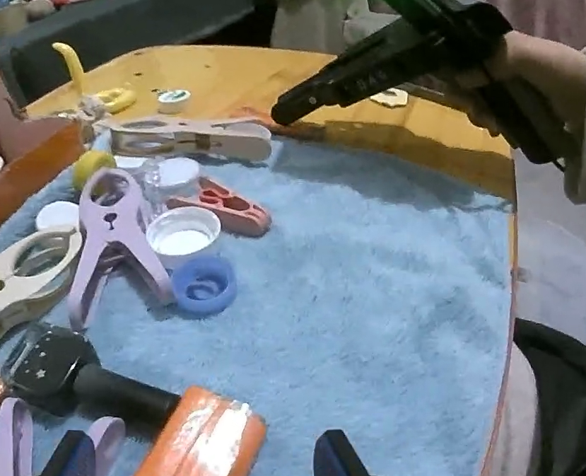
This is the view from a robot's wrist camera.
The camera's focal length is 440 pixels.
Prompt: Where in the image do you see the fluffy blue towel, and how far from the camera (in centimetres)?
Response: [344, 332], 18.9 cm

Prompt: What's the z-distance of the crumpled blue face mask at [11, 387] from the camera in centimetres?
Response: crumpled blue face mask not found

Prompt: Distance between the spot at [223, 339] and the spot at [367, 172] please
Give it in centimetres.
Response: ~16.3 cm

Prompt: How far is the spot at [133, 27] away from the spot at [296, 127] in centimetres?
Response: ~74.7 cm

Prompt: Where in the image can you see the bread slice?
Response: not in view

